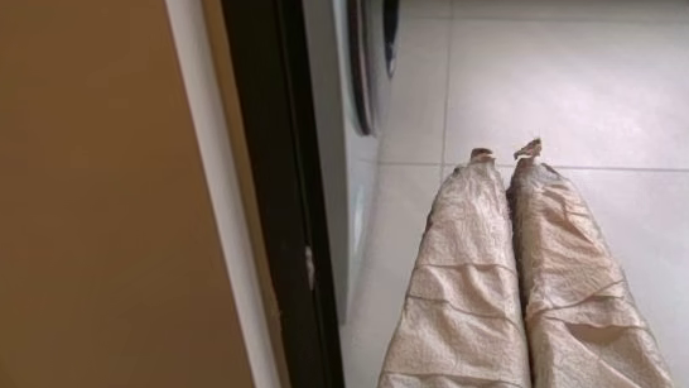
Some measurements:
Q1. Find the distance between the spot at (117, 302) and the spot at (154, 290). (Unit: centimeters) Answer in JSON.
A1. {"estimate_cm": 3}

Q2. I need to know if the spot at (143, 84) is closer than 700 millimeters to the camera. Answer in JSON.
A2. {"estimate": true}

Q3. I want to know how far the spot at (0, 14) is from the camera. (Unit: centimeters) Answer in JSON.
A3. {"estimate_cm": 47}

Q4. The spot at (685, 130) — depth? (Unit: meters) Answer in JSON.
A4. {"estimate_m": 1.59}

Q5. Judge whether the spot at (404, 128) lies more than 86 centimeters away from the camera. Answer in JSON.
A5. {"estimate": true}

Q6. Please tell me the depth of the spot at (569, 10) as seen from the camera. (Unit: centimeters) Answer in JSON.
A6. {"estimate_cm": 198}

